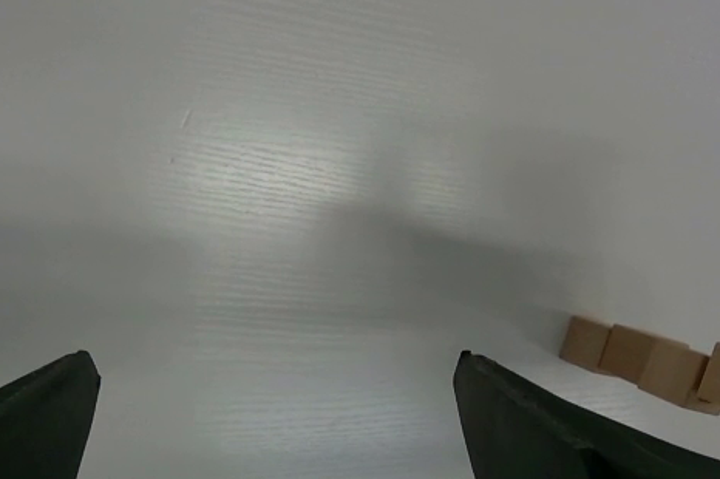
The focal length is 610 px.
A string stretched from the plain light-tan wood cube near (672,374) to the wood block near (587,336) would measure 6.1 cm.
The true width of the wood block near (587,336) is 2.4 cm.
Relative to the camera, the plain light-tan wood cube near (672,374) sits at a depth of 32.0 cm.
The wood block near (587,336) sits 37.6 cm from the camera.
